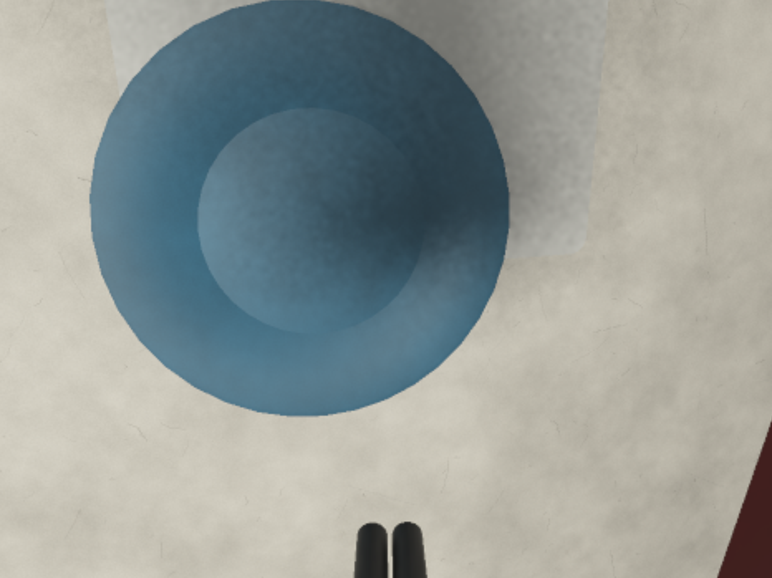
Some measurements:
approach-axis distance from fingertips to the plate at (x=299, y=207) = 17 centimeters
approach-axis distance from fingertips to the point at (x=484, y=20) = 19 centimeters
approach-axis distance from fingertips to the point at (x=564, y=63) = 20 centimeters
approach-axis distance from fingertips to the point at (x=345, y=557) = 20 centimeters
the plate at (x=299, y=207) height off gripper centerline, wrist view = 7 centimeters up
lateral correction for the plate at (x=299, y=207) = left
